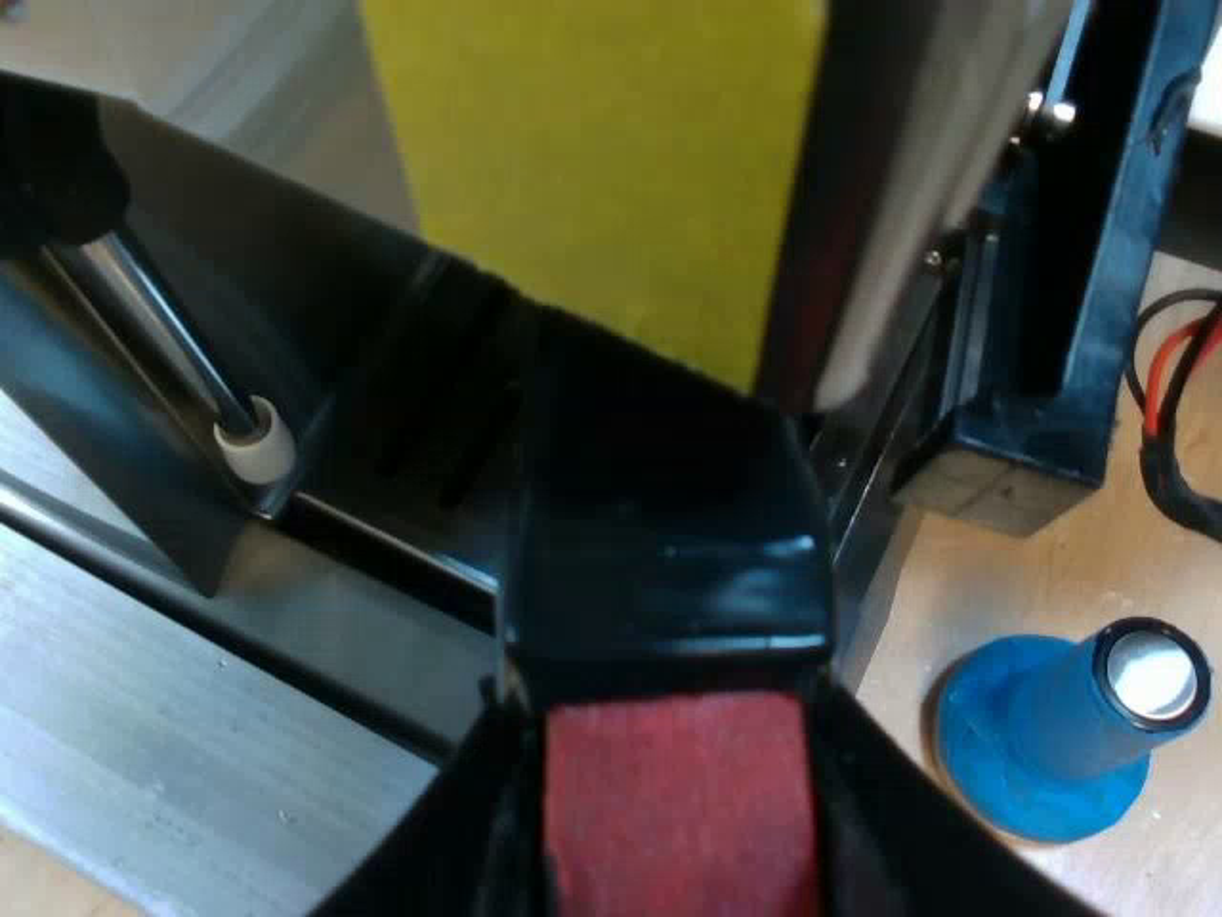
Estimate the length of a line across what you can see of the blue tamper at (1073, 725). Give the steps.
Real size ≈ 4.8 cm
Opposite edges: (1060, 638), (1090, 836)
Size in pixels = √((1090 − 1060)² + (836 − 638)²) = 200 px
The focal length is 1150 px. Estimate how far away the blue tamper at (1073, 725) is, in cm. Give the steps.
Distance = focal length × real size ÷ size in pixels = 1150 × 4.8 ÷ 200 = 27.6 cm
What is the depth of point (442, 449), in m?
0.262
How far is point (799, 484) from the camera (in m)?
0.094
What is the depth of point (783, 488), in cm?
9.4
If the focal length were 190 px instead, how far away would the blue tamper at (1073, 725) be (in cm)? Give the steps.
Distance = focal length × real size ÷ size in pixels = 190 × 4.8 ÷ 200 = 4.6 cm
